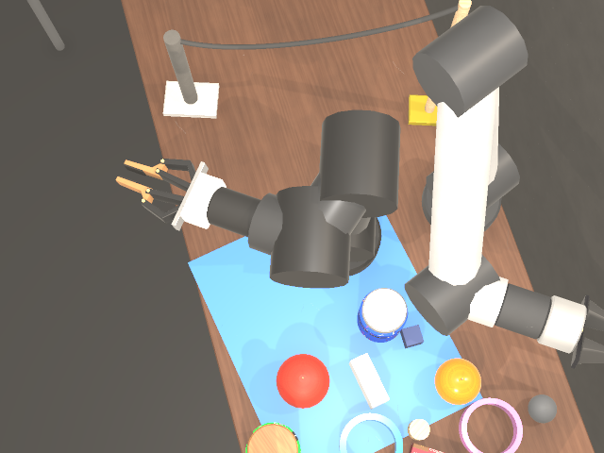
1. The cylinder at (418, 429): less than 3.1 feet from camera?
nope
2. Depth reading at point (454, 85), in feet? Roughly is fine. Digits only.
3
3. I need to know: is point (58, 160) nearer the camera than the block at (369, 380) is?
nope
4. Which one is more in the foreground, point (463, 394) or point (420, 92)?
point (463, 394)
5. For this image, is the jar at (382, 314) less than 9 feet away from the camera?
yep
6. Judging by depth only, is point (546, 339) nearer to the viewer than point (285, 288)?
yep
7. what is distance of point (412, 111) to the camera
Measure in feet. Roughly is fine. Digits only.
5
